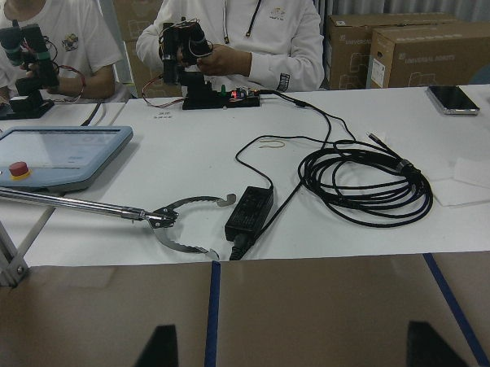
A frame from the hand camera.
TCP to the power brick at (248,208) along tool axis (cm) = 41.8
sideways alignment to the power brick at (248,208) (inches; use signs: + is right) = -1.3
